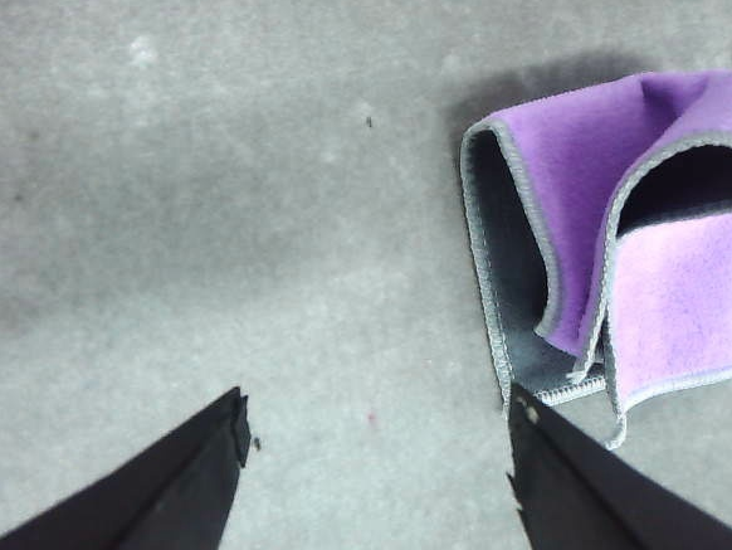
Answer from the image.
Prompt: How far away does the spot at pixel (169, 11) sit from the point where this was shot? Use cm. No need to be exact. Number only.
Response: 19

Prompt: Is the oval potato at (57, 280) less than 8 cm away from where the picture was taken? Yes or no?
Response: no oval potato visible

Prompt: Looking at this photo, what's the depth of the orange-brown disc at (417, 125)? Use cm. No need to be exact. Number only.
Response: can't see any orange-brown disc

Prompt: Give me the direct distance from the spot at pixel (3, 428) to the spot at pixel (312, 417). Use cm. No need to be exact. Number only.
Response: 10

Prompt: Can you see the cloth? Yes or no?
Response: yes

